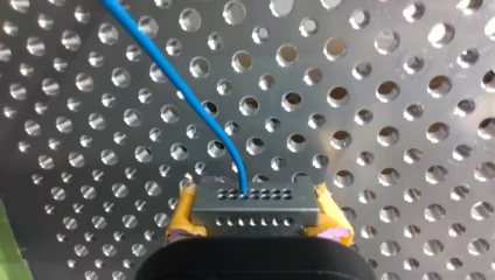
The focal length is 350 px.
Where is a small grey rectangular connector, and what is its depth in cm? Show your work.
Position in the image: (272, 212)
Edge pixels: (193, 206), (318, 208)
Apparent span = sqrt((318 - 193)^2 + (208 - 206)^2) = 125 px
Real span ≈ 4.1 cm
Depth = focal length * real span / apparent span = 350 * 4.1 / 125 = 11.5 cm
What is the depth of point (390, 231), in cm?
17.4
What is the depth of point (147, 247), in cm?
20.8
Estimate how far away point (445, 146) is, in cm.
15.4
